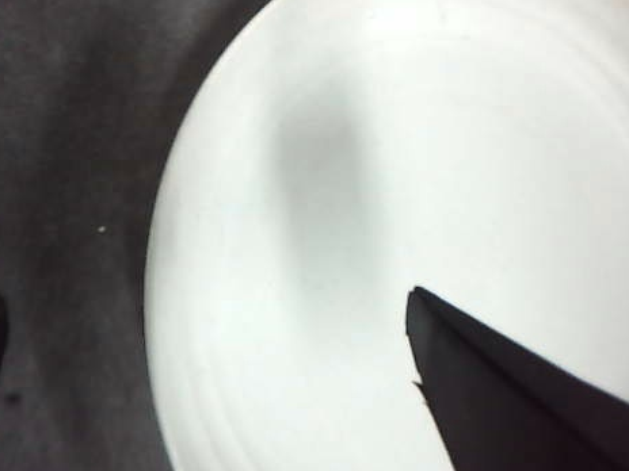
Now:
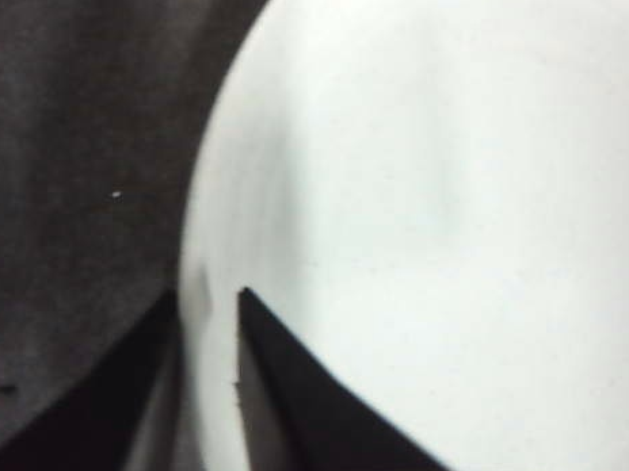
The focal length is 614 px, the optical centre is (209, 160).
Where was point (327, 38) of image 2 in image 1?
[272, 94]
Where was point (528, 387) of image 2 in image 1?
hidden
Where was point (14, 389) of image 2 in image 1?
[18, 398]
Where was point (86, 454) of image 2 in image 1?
on the gripper
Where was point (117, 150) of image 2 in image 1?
[102, 193]
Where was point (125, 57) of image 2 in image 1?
[107, 116]
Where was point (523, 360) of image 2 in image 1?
hidden
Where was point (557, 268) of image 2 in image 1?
[488, 282]
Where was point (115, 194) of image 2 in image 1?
[101, 229]
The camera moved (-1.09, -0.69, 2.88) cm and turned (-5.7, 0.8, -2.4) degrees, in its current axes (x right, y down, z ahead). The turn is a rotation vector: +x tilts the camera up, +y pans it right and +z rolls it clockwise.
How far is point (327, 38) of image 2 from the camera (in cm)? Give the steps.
Same point in image 1: (272, 94)
Lens distortion: small
Corrected for the turn = (272, 94) rotated by (5.7, -0.8, 2.4) degrees = (268, 34)
Shift in x = 268 - 327 = -59 px
Pixels from centre = 268 - 209 = 59 px
Depth = (focal length * move right - pixels from centre * move ahead) / shift = (614 * (-1.09) - 59 * 2.88) / (-59) = (-669.26 - 169.92) / (-59) = -839.18 / (-59) = 14.2 cm
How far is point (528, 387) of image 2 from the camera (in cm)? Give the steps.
Same point in image 1: hidden, so can't triangulate
Depth: about 15.9 cm
